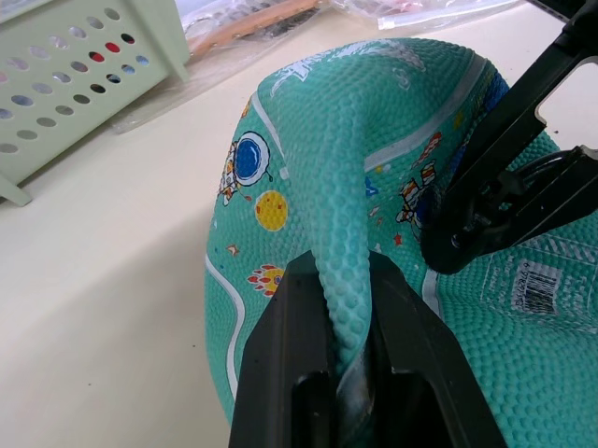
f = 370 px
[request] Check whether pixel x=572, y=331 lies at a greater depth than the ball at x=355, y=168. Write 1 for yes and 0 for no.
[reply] 1
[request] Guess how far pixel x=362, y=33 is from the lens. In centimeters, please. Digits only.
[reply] 42.6
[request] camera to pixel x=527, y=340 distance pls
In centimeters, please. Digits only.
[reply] 10.4
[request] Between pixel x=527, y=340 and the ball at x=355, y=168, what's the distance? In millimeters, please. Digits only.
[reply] 76
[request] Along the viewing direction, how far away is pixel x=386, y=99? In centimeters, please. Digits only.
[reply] 9.1
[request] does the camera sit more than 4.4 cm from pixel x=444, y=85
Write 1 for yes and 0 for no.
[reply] 1
